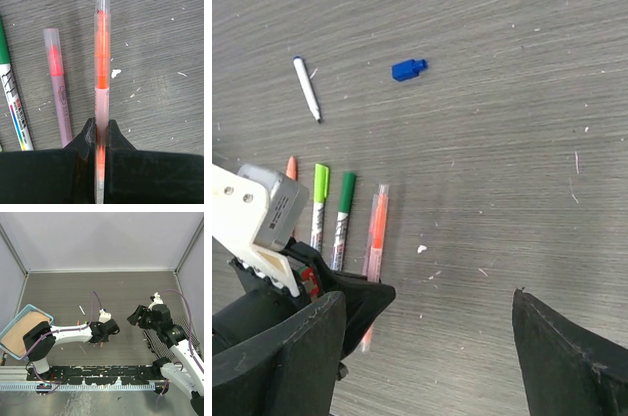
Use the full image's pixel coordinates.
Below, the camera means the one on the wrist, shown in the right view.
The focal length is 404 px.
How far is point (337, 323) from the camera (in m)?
0.14
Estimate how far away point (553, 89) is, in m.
0.31
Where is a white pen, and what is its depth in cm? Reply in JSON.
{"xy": [306, 88], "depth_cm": 44.2}
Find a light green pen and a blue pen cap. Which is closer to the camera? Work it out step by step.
Light green pen: pixel (319, 194), depth ≈ 43.1 cm
Blue pen cap: pixel (409, 70), depth ≈ 36.4 cm
Compare the depths: 36.4 < 43.1
Answer: blue pen cap
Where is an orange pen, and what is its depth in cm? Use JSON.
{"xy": [377, 226], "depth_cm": 39.0}
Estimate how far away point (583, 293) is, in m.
0.30
